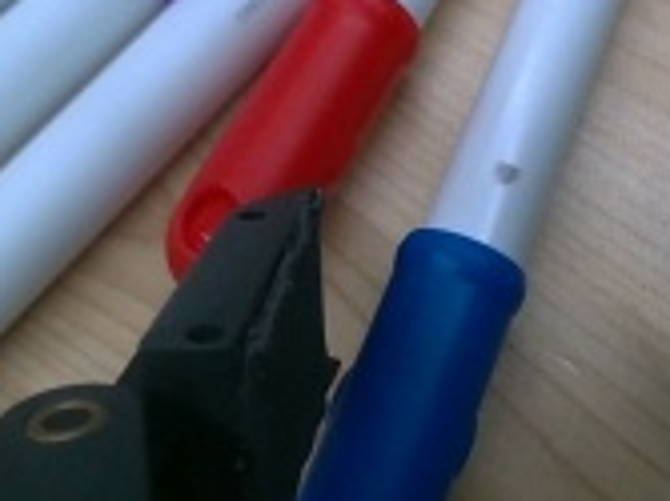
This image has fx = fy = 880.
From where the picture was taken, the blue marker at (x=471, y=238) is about 0.11 m away.
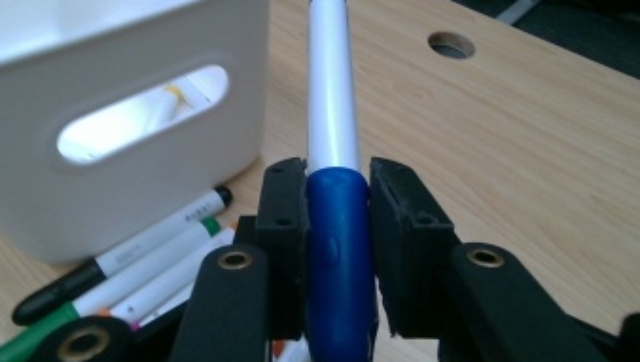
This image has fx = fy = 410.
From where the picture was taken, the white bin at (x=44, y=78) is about 0.14 m away.
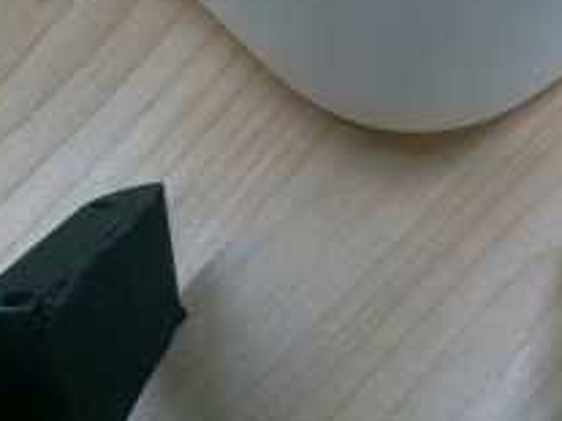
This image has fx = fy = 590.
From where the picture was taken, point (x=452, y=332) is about 0.11 m away.
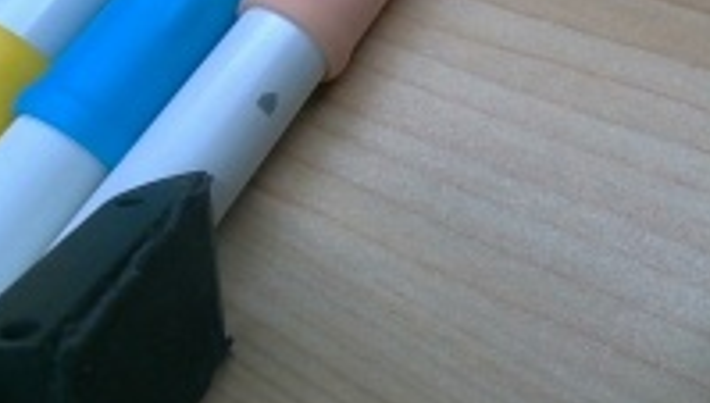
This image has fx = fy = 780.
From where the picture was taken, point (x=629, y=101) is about 0.11 m away.
